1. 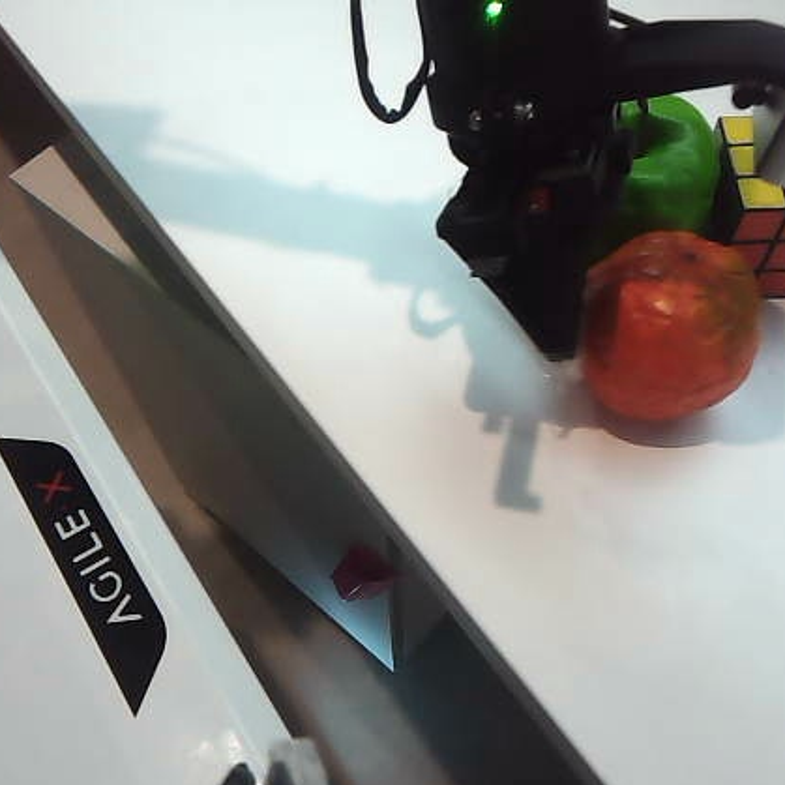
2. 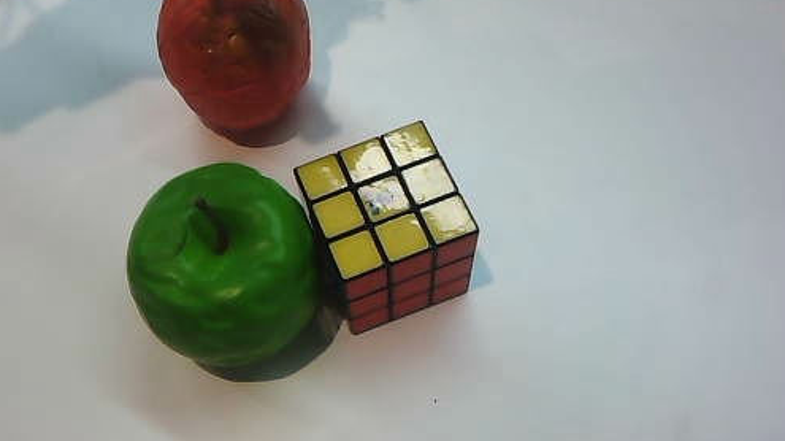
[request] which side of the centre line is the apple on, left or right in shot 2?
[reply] Left
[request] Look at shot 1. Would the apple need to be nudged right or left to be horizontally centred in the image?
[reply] Left
